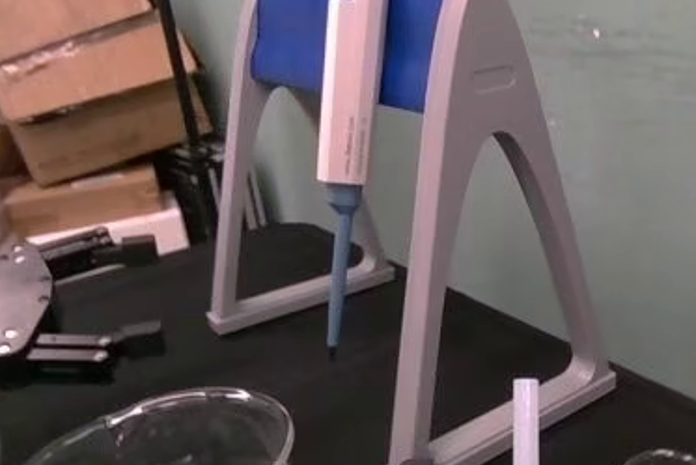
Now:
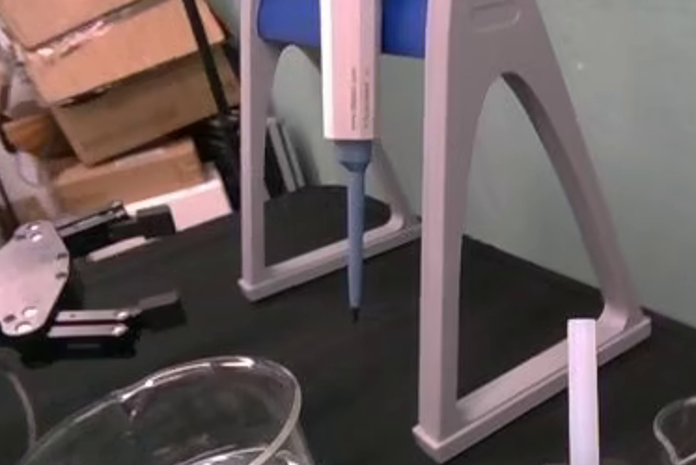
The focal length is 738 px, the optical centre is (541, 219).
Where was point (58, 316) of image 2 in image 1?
[39, 339]
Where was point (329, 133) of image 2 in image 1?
[323, 176]
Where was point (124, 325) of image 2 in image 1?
[105, 352]
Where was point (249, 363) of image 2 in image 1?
[244, 395]
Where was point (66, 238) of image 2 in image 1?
[49, 261]
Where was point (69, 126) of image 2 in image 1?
[27, 144]
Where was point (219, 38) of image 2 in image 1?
[192, 68]
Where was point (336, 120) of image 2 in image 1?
[331, 164]
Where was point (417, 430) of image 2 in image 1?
out of view
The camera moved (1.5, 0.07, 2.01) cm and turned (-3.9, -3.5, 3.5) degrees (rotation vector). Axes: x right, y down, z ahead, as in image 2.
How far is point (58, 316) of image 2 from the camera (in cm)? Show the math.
Same point in image 1: (39, 339)
Lens distortion: small
With the camera's turn undone = (39, 339) rotated by (3.9, 3.5, -3.5) degrees = (113, 312)
Parallax in x = 113 − 58 = 55 px
Pixels from centre = 113 − 541 = -428 px
Depth = (focal length × move right − pixels from centre × move ahead) ÷ parallax = (738 × 1.5 − (-428) × 2.01) ÷ 55 = (1107 − (-860.28)) ÷ 55 = 1967.28 ÷ 55 = 35.8 cm
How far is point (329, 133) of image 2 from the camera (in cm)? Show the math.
Same point in image 1: (323, 176)
Lens distortion: small
With the camera's turn undone = (323, 176) rotated by (3.9, 3.5, -3.5) degrees = (366, 138)
Parallax in x = 366 − 329 = 37 px
Pixels from centre = 366 − 541 = -175 px
Depth = (focal length × move right − pixels from centre × move ahead) ÷ parallax = (738 × 1.5 − (-175) × 2.01) ÷ 37 = (1107 − (-351.75)) ÷ 37 = 1458.75 ÷ 37 = 39.4 cm
